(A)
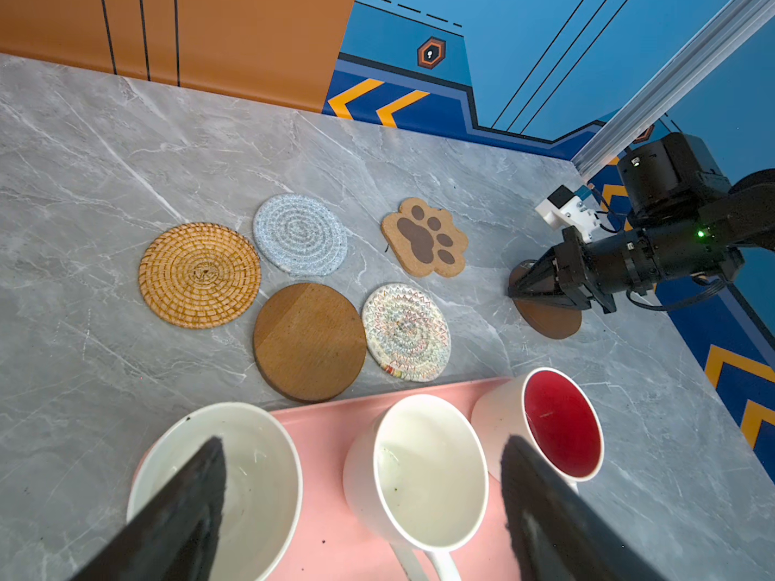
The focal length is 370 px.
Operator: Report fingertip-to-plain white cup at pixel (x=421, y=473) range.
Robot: 9.2 in.
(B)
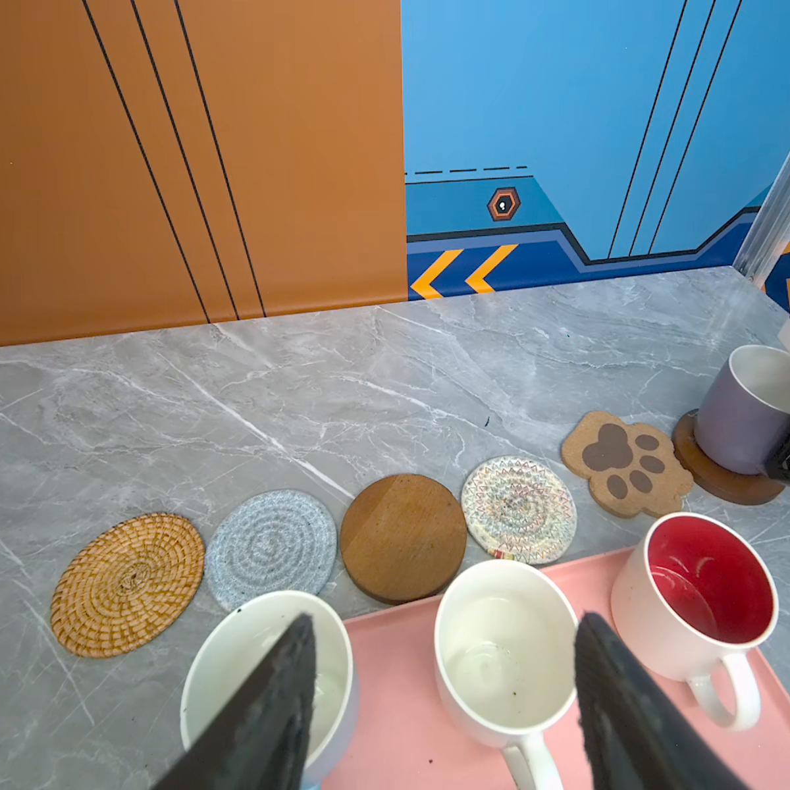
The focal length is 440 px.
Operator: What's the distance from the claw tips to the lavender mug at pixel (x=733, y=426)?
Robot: 15.8 in.
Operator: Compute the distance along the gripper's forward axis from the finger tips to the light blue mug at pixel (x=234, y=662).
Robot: 3.8 in.
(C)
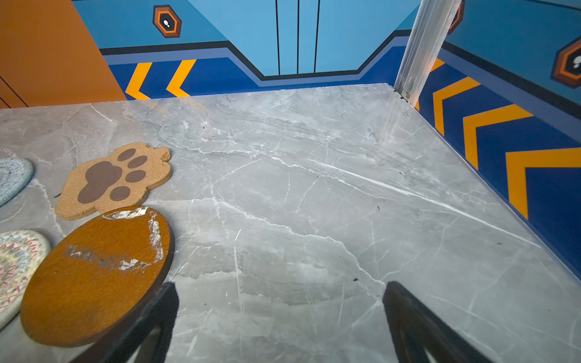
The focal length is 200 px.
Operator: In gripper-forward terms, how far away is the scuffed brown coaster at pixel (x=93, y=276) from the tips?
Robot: 2.2 in.
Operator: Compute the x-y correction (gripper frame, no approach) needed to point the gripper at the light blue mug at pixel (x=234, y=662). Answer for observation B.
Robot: 4.6 in left / 6.0 in down.
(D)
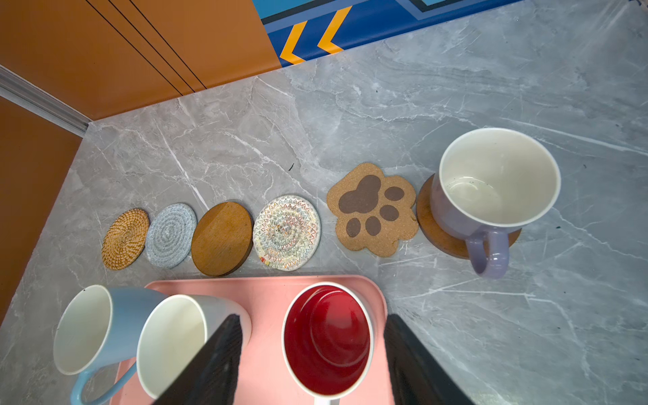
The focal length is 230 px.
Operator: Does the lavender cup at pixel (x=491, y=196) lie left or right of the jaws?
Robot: Right.
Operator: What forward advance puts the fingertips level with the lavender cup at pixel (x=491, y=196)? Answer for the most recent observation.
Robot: 6.8 in.
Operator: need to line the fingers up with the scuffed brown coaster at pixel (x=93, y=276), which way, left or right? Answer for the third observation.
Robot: Left.
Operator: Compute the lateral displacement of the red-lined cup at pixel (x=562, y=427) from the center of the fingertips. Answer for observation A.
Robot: 7.5 in right.
